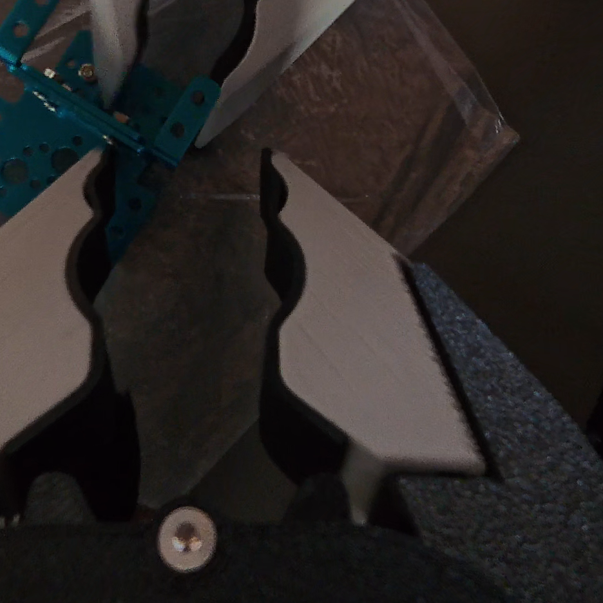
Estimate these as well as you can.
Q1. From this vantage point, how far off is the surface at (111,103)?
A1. 14 cm

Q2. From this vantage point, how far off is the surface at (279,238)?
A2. 11 cm

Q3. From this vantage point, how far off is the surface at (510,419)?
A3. 8 cm

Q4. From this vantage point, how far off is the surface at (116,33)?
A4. 12 cm

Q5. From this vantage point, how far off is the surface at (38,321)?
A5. 8 cm

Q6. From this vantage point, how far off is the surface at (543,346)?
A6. 19 cm

